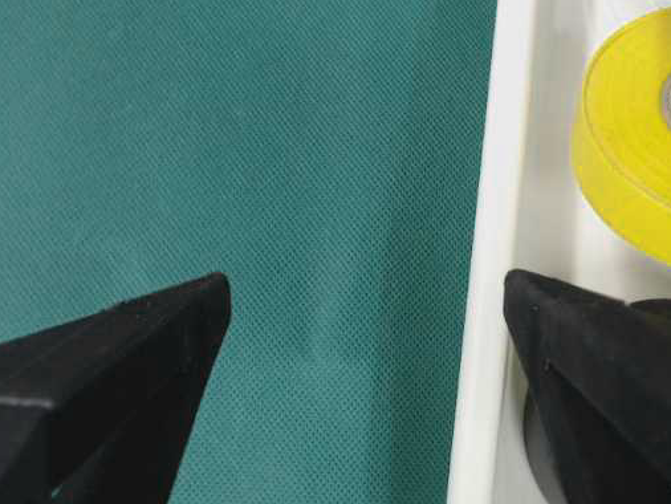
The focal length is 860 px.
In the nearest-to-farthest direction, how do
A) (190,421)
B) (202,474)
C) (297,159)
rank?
(190,421), (202,474), (297,159)

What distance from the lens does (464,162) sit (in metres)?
0.26

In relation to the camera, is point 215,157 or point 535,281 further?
point 215,157

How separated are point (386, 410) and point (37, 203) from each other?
112 millimetres

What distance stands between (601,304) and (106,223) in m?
0.16

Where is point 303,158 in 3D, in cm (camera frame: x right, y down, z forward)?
(-0.9, -2.7, 25.2)

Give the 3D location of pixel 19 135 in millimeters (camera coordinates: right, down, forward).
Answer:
(-88, -32, 243)

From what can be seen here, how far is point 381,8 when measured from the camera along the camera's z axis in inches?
10.42

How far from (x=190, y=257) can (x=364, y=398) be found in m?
0.06

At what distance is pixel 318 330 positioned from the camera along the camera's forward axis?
24.2cm

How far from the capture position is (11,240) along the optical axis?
9.33 inches

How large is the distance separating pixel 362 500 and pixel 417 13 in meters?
0.15

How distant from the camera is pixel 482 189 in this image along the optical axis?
0.21 metres

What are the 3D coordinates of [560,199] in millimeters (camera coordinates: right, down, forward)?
(68, -16, 258)

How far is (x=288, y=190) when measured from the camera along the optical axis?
0.25 meters

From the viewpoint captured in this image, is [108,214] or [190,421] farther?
[108,214]

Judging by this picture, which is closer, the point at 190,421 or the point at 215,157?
the point at 190,421

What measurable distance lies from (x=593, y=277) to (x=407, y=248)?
0.06 m

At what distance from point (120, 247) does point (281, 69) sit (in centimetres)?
7.0

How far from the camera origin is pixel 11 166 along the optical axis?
24.1 cm

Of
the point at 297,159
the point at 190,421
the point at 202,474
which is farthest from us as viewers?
the point at 297,159

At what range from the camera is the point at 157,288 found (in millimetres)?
239

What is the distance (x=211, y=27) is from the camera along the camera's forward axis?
0.844 ft
